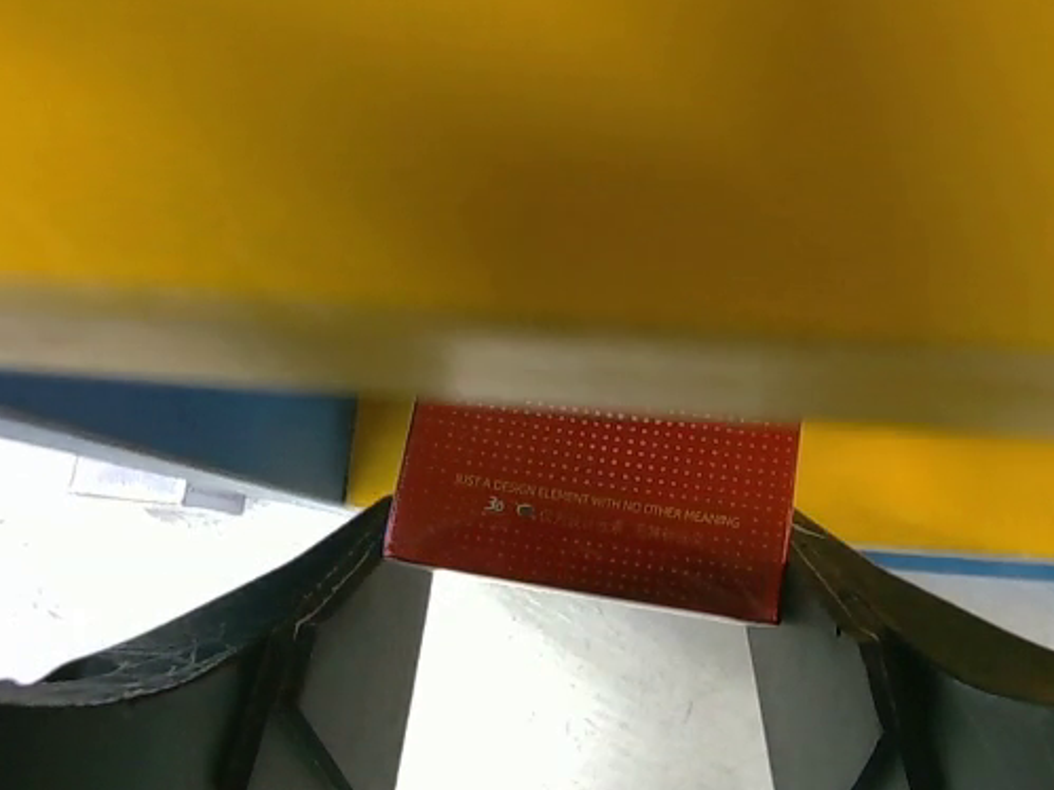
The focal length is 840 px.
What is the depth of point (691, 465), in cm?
11.8
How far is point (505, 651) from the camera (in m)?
0.288
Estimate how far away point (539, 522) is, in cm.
11.6
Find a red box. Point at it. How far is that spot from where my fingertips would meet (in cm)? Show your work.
Where the fingertips would meet: pixel (570, 507), depth ≈ 14.9 cm
Red box: pixel (668, 512), depth ≈ 11.6 cm
Ahead = object depth - fingertip depth = 11.6 - 14.9 = -3.3 cm
Right of the fingertips ≈ 1.4 cm
Down from the fingertips ≈ -0.3 cm
Straight-line distance = √(ahead² + right² + down²) = √((-3.3)² + 1.4² + (-0.3)²) = 3.6 cm
